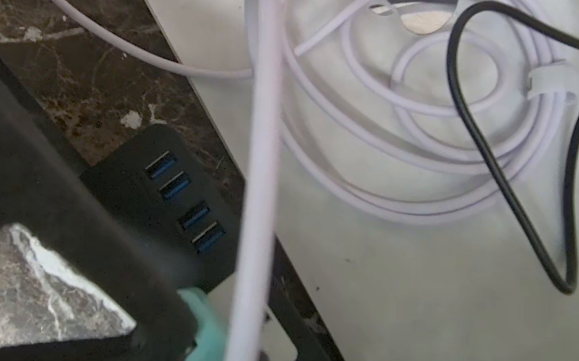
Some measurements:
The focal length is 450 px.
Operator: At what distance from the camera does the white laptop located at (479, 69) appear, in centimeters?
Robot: Around 20.7 cm.
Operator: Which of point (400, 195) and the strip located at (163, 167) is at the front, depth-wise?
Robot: The strip located at (163, 167).
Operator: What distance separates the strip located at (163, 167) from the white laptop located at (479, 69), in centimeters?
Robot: Around 14.0 cm.
